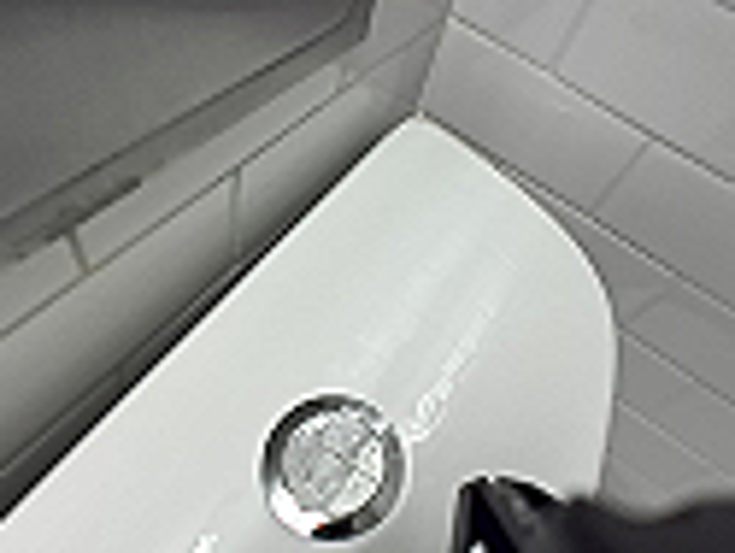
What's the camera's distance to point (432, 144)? 42 centimeters
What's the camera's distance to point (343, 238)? 35 centimeters
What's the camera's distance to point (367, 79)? 35 centimeters
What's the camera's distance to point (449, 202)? 39 centimeters
